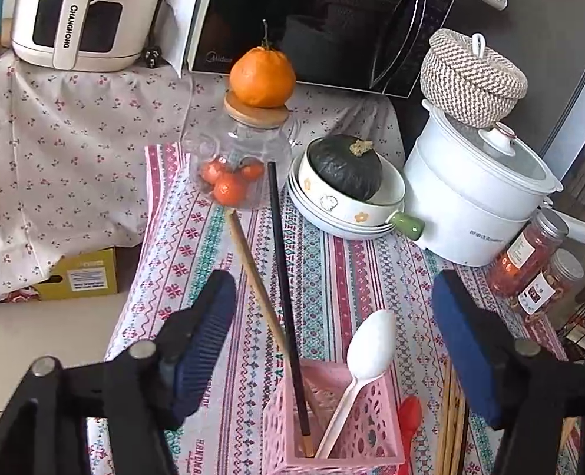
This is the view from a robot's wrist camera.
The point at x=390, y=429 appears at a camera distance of 0.209m.
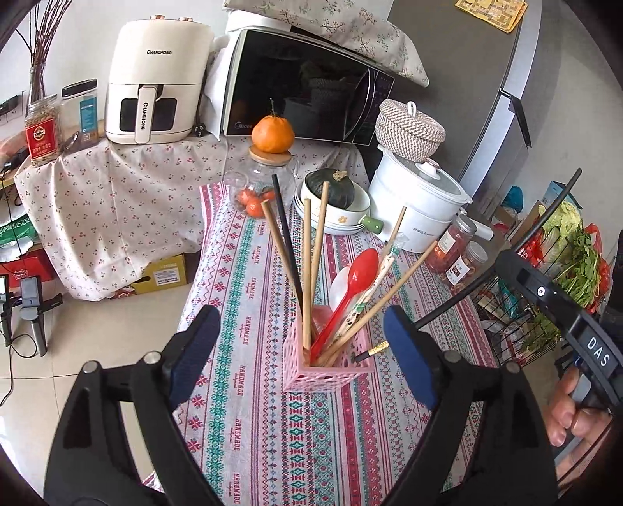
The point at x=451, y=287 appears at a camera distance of 0.460m.
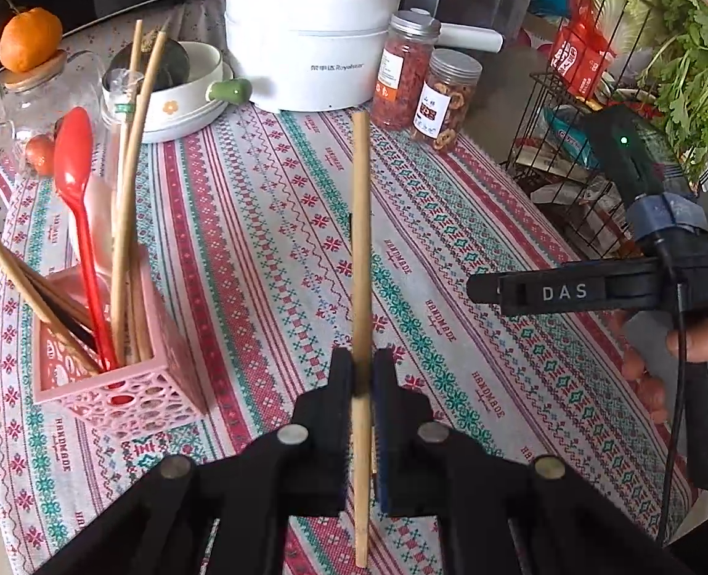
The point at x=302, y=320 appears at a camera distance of 0.283m.
